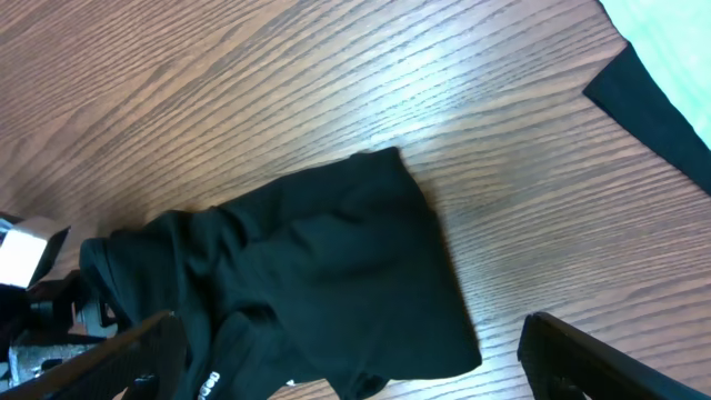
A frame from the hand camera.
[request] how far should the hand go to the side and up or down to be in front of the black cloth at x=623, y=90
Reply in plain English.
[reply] I'd say 17.3 centimeters right and 3.9 centimeters up.
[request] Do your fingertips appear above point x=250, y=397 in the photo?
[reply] Yes.
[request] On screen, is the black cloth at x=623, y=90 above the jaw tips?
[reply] Yes.
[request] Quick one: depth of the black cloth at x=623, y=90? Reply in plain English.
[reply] Approximately 22.9 centimeters.
